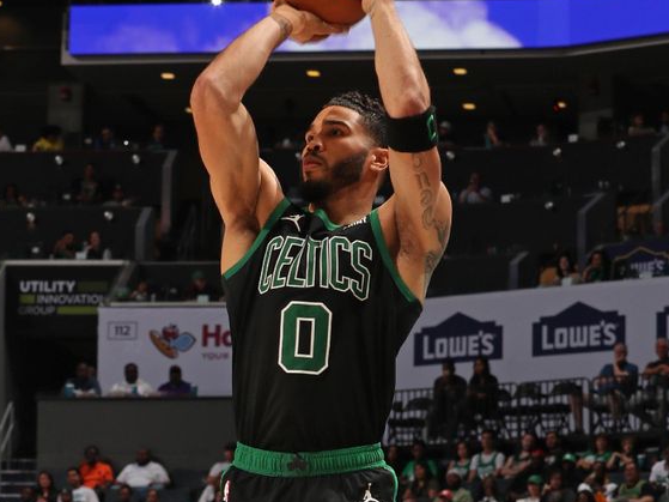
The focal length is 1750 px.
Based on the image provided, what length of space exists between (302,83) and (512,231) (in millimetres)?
7222

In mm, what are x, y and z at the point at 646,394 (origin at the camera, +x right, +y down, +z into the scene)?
(4208, 1934, 23559)

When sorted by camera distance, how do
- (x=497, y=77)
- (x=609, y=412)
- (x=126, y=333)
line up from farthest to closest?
1. (x=497, y=77)
2. (x=126, y=333)
3. (x=609, y=412)

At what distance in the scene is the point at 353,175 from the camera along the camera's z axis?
5.81m

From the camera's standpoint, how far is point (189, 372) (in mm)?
28662

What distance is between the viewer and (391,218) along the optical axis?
568 centimetres

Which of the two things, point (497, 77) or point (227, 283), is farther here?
point (497, 77)

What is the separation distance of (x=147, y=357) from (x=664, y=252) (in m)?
8.53

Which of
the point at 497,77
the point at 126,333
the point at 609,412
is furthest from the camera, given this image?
the point at 497,77

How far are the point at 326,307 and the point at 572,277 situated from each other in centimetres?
2149

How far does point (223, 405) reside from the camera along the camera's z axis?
89.6ft

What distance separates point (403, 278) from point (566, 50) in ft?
91.3

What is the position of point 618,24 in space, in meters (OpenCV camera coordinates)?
(5.20, -4.15, 32.24)

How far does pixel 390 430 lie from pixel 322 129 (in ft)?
67.3

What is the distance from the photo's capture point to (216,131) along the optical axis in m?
5.60

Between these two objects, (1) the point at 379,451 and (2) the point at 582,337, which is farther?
(2) the point at 582,337

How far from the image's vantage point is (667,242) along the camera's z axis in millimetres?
26734

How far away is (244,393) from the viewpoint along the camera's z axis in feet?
18.1

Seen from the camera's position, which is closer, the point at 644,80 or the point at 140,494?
the point at 140,494

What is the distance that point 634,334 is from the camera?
25.8m

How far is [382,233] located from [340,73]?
95.5 ft

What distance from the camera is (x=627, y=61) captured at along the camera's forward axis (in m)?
33.5

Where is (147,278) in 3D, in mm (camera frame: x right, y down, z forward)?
(-3271, 482, 30681)
